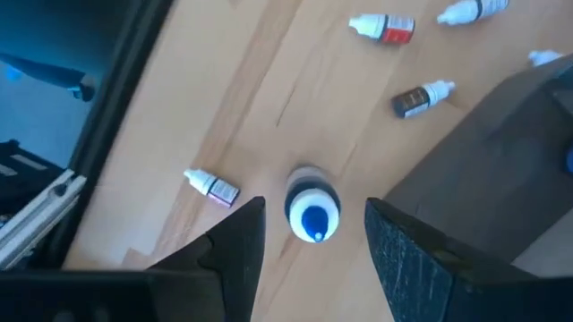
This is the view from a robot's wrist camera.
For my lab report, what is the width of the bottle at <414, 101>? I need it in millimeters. I'd estimate 17 mm.
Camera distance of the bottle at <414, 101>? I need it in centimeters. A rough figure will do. About 23 cm from the camera.
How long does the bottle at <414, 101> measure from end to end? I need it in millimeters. That's around 51 mm.
